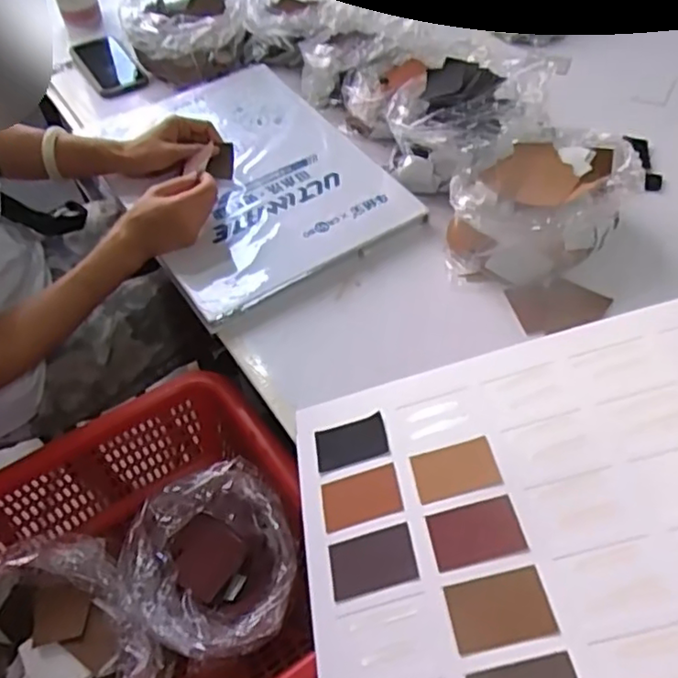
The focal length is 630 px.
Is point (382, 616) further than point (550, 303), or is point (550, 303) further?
point (550, 303)

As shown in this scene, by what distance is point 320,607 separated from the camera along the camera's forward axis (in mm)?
478

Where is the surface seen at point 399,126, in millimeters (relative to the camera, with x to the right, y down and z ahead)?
(73, -259, 772)

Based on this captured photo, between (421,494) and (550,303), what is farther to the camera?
(550,303)

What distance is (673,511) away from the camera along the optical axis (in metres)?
0.451

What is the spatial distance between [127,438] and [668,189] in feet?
2.437

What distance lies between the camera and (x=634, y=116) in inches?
36.00

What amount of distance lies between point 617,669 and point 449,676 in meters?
0.104

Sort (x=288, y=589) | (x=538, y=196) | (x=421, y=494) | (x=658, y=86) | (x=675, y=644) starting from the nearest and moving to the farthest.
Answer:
(x=675, y=644), (x=421, y=494), (x=288, y=589), (x=538, y=196), (x=658, y=86)

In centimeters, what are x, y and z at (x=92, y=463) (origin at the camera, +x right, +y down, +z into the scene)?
(-28.1, 14.2, 72.0)

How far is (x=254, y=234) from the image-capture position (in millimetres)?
748

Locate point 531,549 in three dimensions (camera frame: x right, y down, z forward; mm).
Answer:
(140, 152, 457)

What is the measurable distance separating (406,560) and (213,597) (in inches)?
10.25

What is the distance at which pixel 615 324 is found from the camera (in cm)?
58.7

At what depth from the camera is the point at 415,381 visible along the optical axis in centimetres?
61.1

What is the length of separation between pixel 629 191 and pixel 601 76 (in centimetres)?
37.6

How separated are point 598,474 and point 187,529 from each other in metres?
0.430

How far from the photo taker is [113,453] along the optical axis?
726 millimetres

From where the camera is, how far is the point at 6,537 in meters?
0.713

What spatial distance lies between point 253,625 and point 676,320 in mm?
481

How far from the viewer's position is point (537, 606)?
16.90 inches

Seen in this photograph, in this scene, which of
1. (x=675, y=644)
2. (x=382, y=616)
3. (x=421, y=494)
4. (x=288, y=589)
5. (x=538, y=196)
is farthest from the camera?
(x=538, y=196)

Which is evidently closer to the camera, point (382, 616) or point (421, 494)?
point (382, 616)
